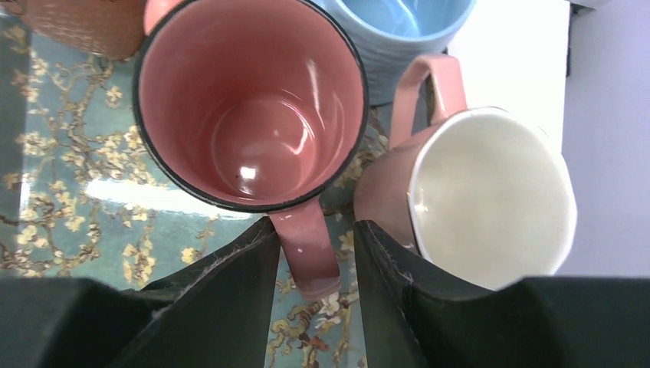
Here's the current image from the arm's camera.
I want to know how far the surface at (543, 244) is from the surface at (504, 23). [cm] roughly 22.4 cm
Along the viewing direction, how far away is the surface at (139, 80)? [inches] roughly 4.5 in
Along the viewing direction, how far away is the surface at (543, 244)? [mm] roughly 150 mm
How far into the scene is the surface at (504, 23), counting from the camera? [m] roughly 0.287 m
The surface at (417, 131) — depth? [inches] roughly 10.0 in
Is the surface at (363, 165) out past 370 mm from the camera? no
